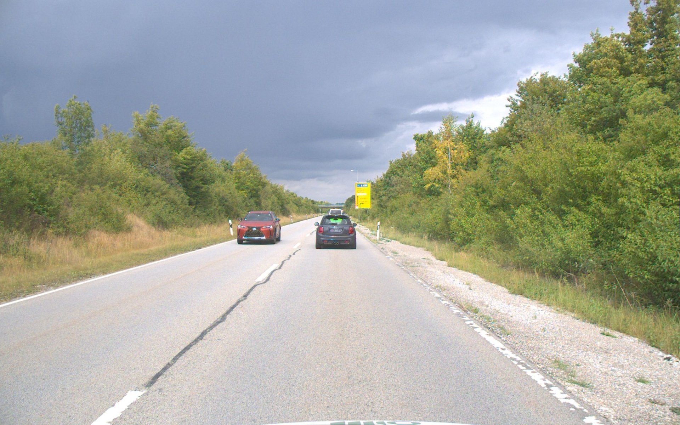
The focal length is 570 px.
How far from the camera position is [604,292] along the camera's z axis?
35.7 ft

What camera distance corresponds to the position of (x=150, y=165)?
39171mm

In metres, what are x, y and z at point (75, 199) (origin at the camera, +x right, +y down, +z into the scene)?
(-11.71, -0.39, 24.78)

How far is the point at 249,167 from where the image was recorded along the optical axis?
72.7m

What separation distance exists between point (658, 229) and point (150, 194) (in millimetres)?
29905

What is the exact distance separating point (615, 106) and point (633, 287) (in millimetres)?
7292

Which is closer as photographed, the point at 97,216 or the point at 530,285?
the point at 530,285

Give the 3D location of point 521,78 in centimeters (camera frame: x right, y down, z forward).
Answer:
(891, -630, 2902)

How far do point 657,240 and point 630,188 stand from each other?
1.80 metres

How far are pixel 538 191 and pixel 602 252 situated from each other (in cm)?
836

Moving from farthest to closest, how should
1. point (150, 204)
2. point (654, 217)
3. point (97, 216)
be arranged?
1. point (150, 204)
2. point (97, 216)
3. point (654, 217)

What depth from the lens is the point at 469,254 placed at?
20.9m

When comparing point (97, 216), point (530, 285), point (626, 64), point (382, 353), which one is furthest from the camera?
point (97, 216)

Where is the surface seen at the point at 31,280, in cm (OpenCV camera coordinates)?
(-687, 149, 1251)

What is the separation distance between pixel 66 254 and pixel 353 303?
12.1m

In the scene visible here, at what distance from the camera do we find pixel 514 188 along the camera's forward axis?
61.1ft

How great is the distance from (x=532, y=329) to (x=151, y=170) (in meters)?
34.1

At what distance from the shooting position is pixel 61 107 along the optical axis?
28103 mm

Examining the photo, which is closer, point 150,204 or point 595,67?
point 595,67

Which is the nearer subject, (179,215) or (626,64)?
(626,64)

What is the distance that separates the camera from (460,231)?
24.1m

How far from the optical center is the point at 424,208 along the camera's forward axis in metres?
37.0

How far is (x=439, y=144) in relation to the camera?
37079 millimetres
